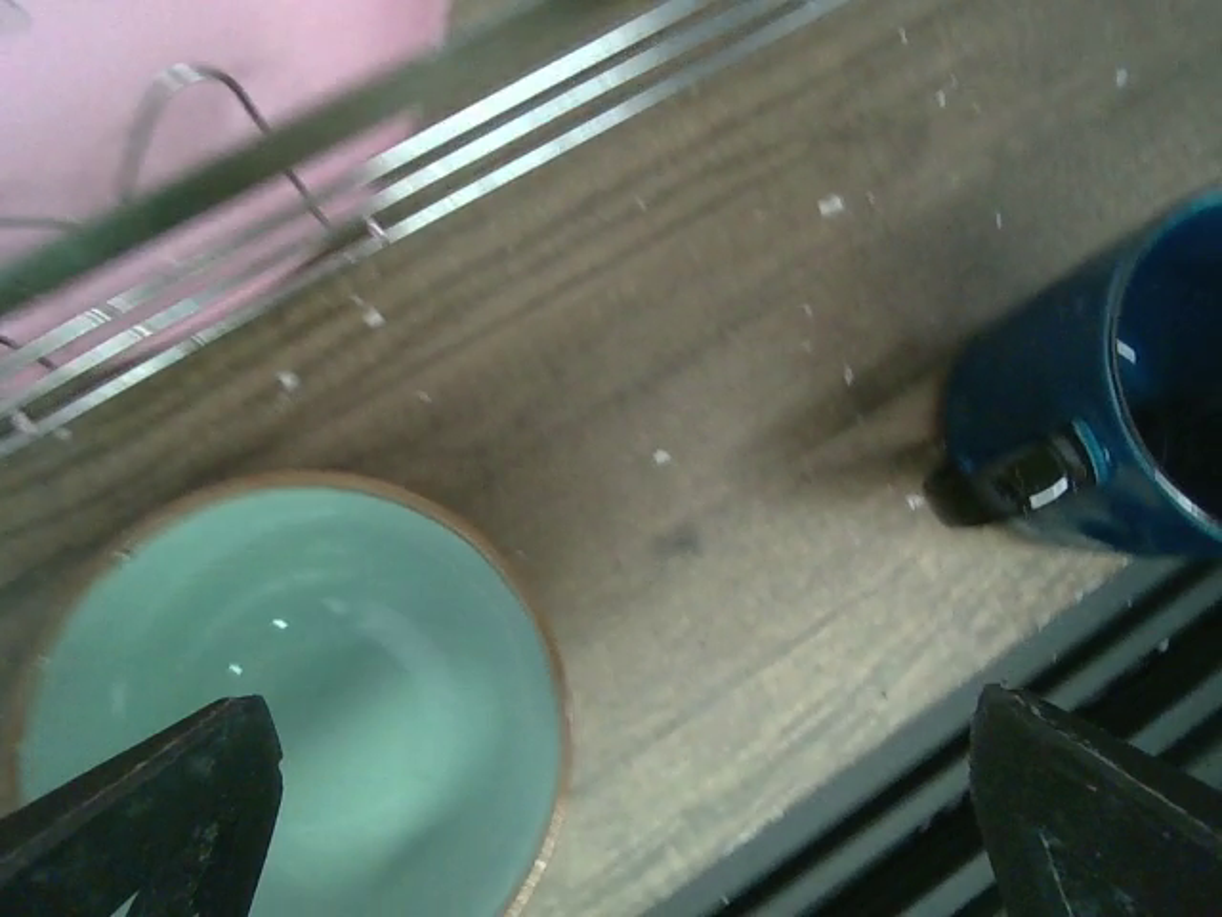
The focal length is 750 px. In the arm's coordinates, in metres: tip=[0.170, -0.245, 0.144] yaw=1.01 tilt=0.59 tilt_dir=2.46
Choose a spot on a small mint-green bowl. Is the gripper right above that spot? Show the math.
Small mint-green bowl: at (333, 597)
Where the gripper would land: (586, 647)
Offset right in the picture ≈ -0.069 m
Offset up in the picture ≈ 0.016 m
Picture right, in the arm's axes = (cos(yaw), sin(yaw)) = (cos(1.01), sin(1.01)) = (0.532, 0.847)
Picture up, in the arm's axes = (-sin(yaw), cos(yaw)) = (-0.847, 0.532)
Move = offset right · picture right + offset up · picture up = -0.069 · (0.532, 0.847) + 0.016 · (-0.847, 0.532) = (-0.050, -0.050) m
Target = tip + move = (0.170, -0.245) + (-0.050, -0.050) = (0.120, -0.295) m
Distance to move = √((-0.050)² + (-0.050)²) = 0.071 m
Lined up (within 0.02 m)? 0.071 ≥ 0.02, so no
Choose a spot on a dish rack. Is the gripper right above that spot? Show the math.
Dish rack: at (558, 71)
Where the gripper would land: (586, 647)
Offset right in the picture ≈ -0.010 m
Offset up in the picture ≈ 0.192 m
Picture right, in the arm's axes = (cos(yaw), sin(yaw)) = (cos(1.01), sin(1.01)) = (0.532, 0.847)
Picture up, in the arm's axes = (-sin(yaw), cos(yaw)) = (-0.847, 0.532)
Move = offset right · picture right + offset up · picture up = -0.010 · (0.532, 0.847) + 0.192 · (-0.847, 0.532) = (-0.168, 0.094) m
Target = tip + move = (0.170, -0.245) + (-0.168, 0.094) = (0.002, -0.151) m
Distance to move = √((-0.168)² + 0.094²) = 0.193 m
Lined up (within 0.02 m)? 0.193 ≥ 0.02, so no
